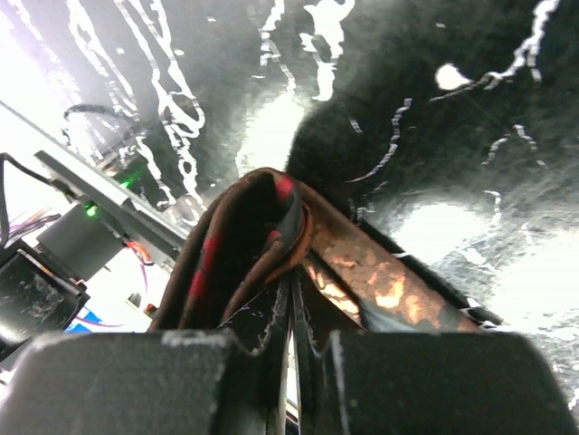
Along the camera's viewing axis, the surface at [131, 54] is 6 inches out.
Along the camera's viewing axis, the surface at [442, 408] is 1 inch out.
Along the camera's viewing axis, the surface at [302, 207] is 5 inches out.
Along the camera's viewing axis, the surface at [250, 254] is 5 inches out.
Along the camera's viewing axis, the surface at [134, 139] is 8 inches out.
